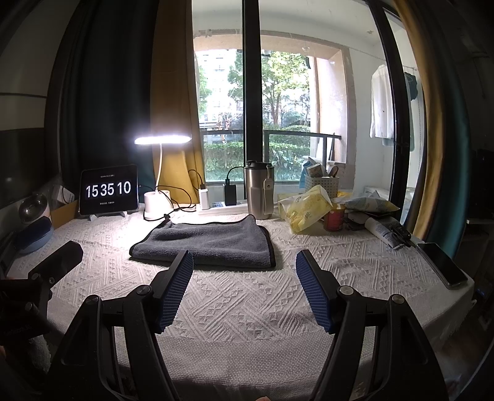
Q: To keep a tool well away from the steel tumbler, on which side of the lit desk lamp should it wait, left or right in the image?
A: left
Q: Tracing a straight line with your finger from the tablet clock toward the steel tumbler, do you move left or right?
A: right
Q: Pulling the lit desk lamp to centre it in the picture: is the trailing edge its right or left side?
A: left
Q: Ignoring the half of the frame that the tablet clock is missing from, which half remains to look at, right or left?
A: left
